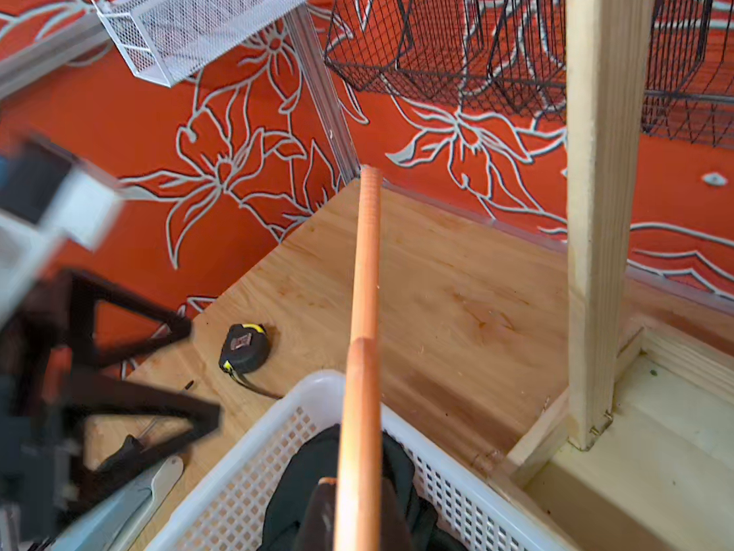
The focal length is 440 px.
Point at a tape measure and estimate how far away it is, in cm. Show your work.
Position in the image: (244, 345)
Edges: (219, 365), (268, 359)
Apparent size = sqrt((268 - 219)^2 + (365 - 359)^2) = 49 px
True size: about 7.2 cm
Distance = focal length * true size / apparent size = 440 * 7.2 / 49 = 64.7 cm
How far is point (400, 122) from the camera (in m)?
0.777
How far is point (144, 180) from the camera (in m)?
0.713
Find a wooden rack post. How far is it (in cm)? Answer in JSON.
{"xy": [605, 142], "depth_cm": 23.6}
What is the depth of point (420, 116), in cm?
73.3
